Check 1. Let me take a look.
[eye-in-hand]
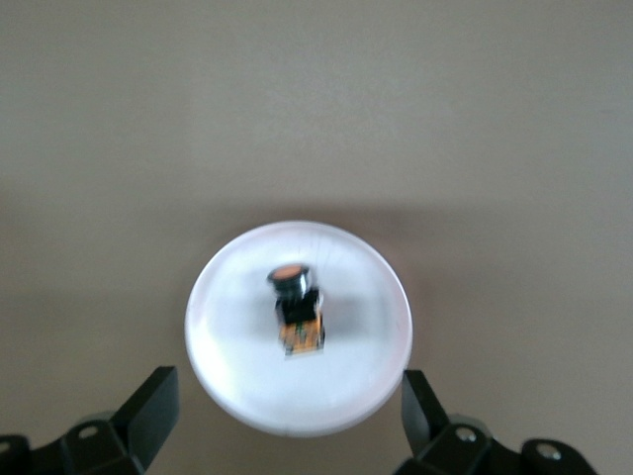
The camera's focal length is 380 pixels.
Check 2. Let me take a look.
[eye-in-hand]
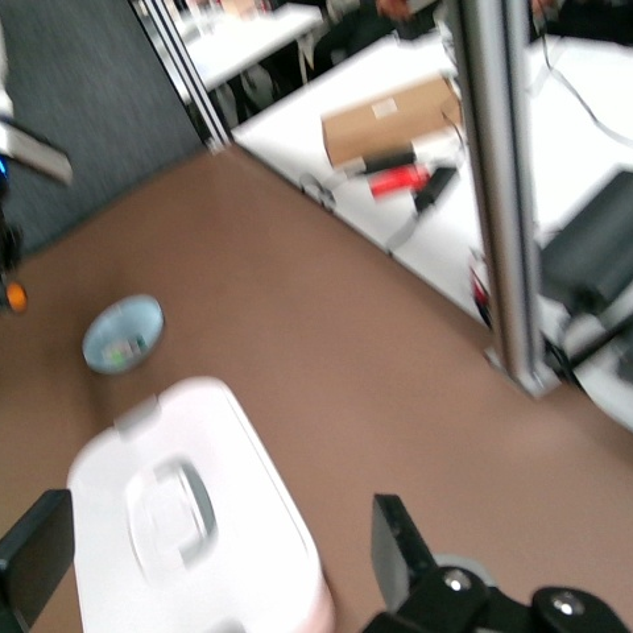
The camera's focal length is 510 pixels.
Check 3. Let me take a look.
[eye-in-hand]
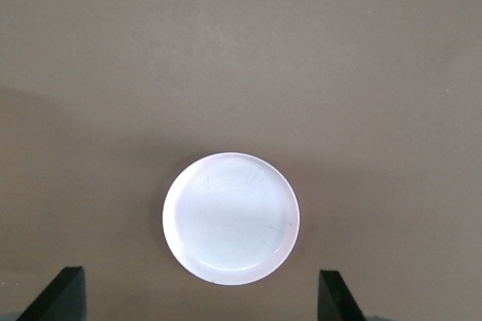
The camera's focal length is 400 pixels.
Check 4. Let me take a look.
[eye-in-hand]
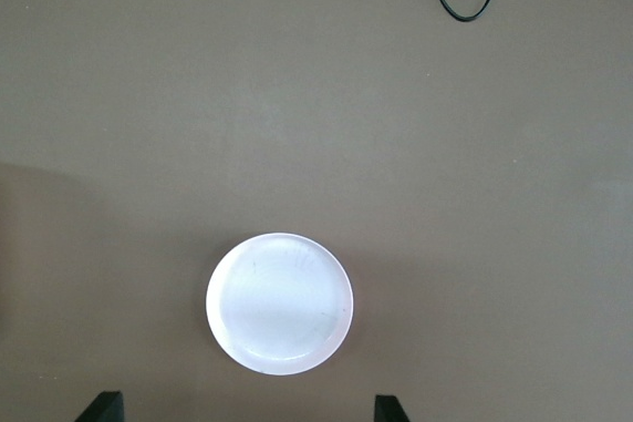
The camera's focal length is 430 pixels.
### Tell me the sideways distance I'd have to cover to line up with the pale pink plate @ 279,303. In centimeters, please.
1.2 to the right

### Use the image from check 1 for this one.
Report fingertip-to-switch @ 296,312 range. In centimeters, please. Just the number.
13.4

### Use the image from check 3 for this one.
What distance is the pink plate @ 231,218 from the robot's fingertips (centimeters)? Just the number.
39.4

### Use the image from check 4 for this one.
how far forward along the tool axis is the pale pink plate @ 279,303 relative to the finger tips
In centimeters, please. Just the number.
38.6

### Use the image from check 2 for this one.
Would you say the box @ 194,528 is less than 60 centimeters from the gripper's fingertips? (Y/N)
Y

